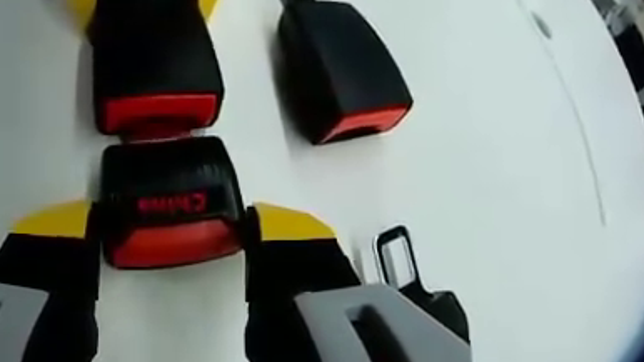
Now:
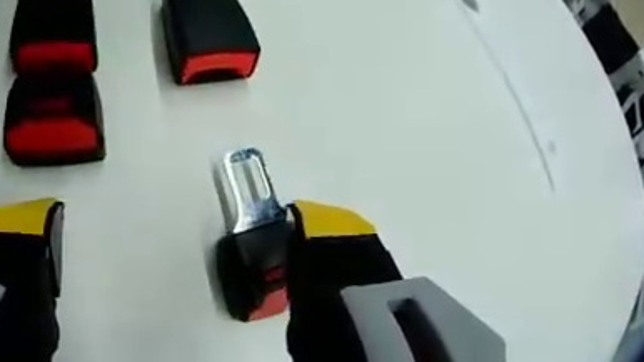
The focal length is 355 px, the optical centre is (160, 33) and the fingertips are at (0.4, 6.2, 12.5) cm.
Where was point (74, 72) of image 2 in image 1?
[191, 136]
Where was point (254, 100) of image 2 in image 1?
[391, 161]
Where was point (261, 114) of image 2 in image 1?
[401, 179]
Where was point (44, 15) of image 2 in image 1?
[141, 55]
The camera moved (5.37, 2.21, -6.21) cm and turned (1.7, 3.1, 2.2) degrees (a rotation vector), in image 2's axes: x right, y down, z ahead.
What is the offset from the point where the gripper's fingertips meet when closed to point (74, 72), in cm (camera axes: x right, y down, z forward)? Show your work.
Same point in image 1: (191, 136)
Lens distortion: small
Without the rotation = (191, 136) rotated by (-1.7, -3.1, -2.2) degrees = (176, 146)
Parallax in x = 176 - 74 = 102 px
Pixels from centre = 176 - 160 = 16 px
Depth = (focal length * move right - pixels from centre * move ahead) / parallax = (355 * 5.37 - 16 * (-6.21)) / 102 = (1906.35 - (-99.36)) / 102 = 2005.71 / 102 = 19.7 cm
Right of the camera = (x - centre x) * depth / focal length = (74 - 160) * 19.7 / 355 = -4.8 cm
Down from the camera = (y - centre y) * depth / focal length = (72 - 33) * 19.7 / 355 = 2.2 cm
Offset = (right, down, depth) - fingertips = (-4.8, 2.2, 19.7) - (0.4, 6.2, 12.5) = (-5.2, -4.0, 7.2) cm
Between the fingers? no
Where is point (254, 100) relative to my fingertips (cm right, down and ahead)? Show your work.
Same point in image 1: (391, 161)
Lens distortion: too large to triangulate
Depth by eye: about 21.3 cm
Right of the camera: about 5.8 cm
Down from the camera: about 4.2 cm
Offset = (right, down, depth) - fingertips = (5.8, 4.2, 21.3) - (0.4, 6.2, 12.5) = (5.4, -2.0, 8.8) cm
Between the fingers? no
